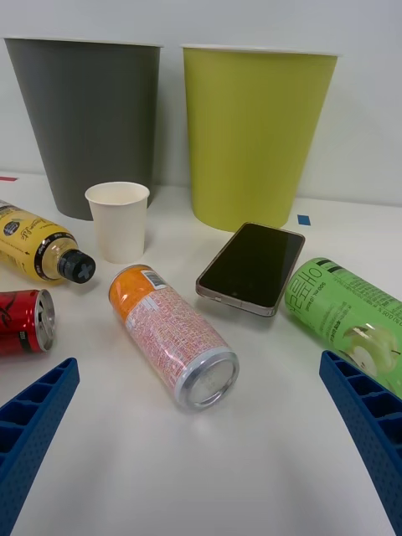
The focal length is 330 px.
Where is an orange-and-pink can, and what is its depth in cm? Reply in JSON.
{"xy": [171, 336], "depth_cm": 23.9}
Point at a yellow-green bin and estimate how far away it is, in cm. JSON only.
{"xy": [255, 133], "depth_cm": 39.8}
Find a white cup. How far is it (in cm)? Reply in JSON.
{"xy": [119, 219], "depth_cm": 36.0}
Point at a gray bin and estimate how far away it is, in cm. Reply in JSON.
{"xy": [88, 125], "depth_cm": 41.5}
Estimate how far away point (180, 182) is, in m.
0.64
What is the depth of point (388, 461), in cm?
8.6
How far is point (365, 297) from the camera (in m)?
0.26
